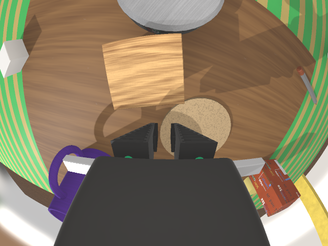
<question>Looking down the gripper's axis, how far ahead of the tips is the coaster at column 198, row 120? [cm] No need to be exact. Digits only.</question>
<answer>4</answer>
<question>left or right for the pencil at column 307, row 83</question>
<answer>right</answer>
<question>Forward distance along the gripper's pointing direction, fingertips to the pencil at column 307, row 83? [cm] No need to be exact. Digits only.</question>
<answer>4</answer>
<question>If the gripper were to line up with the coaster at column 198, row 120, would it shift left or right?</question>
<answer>right</answer>
